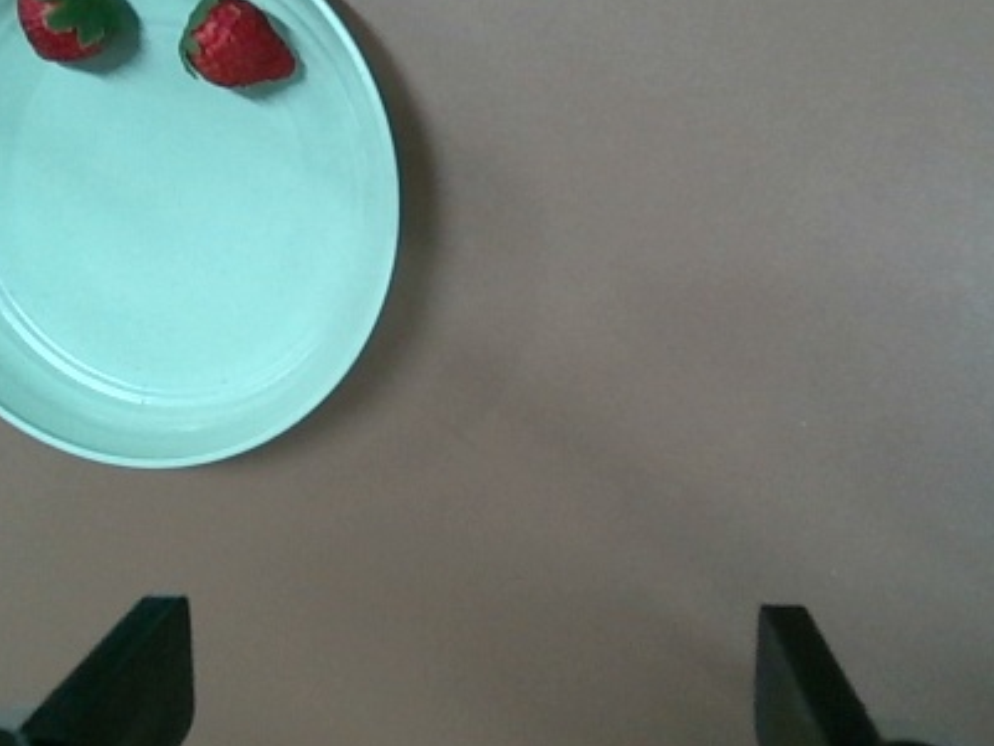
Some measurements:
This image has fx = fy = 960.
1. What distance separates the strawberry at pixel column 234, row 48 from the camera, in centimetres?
Approximately 31.4 cm
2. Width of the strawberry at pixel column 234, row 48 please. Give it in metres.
Approximately 0.036 m
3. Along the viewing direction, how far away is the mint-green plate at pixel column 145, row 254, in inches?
Approximately 14.1 in
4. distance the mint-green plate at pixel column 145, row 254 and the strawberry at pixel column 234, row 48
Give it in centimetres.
Approximately 9.2 cm
